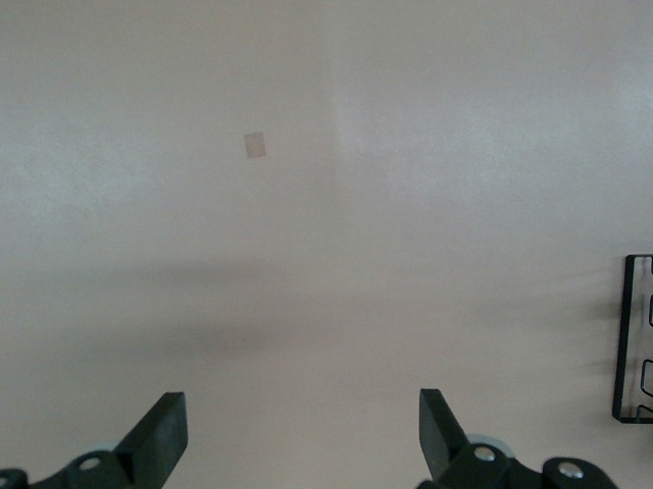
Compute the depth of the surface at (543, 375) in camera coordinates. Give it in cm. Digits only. 52.8
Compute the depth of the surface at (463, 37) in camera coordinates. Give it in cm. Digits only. 47.5
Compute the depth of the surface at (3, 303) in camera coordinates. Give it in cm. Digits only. 52.1
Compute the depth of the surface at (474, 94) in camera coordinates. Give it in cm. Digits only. 48.4
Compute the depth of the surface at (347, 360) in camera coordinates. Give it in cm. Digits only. 52.7
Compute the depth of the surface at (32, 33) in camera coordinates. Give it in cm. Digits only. 47.9
